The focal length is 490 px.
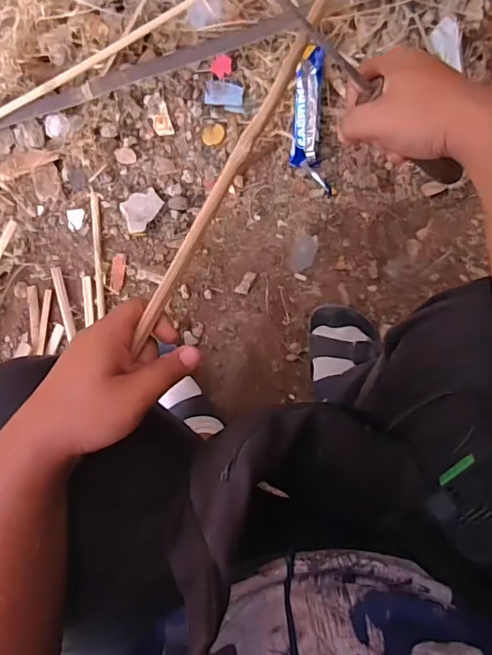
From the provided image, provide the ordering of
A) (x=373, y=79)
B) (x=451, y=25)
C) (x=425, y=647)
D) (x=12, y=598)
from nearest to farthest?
(x=425, y=647) < (x=12, y=598) < (x=373, y=79) < (x=451, y=25)

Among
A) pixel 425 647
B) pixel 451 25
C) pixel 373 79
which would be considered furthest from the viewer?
pixel 451 25

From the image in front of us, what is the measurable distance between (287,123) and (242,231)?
0.185 m

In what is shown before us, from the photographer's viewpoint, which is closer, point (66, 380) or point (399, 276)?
point (66, 380)

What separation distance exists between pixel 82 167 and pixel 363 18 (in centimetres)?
49.2

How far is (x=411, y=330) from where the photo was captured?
0.410 meters

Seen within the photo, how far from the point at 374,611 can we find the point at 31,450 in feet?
0.789

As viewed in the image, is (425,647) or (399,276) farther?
(399,276)

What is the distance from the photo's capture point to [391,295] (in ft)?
2.513

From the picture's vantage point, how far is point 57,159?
0.799 meters

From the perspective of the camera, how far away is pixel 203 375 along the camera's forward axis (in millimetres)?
793

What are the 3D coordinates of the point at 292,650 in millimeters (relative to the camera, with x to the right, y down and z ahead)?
(28, 197, 296)

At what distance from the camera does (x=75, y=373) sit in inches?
13.23

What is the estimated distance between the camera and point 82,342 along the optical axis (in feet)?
1.122

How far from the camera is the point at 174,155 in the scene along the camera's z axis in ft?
2.623

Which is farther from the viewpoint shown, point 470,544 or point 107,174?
point 107,174

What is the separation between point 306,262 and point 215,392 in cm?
25.8

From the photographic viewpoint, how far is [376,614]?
299mm

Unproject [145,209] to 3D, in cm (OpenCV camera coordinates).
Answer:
(-16.5, -19.3, 79.4)

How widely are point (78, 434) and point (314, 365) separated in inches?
18.24

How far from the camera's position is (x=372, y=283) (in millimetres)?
776

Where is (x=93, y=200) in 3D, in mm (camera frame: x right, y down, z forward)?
(-251, -209, 802)

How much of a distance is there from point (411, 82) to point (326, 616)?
14.71 inches
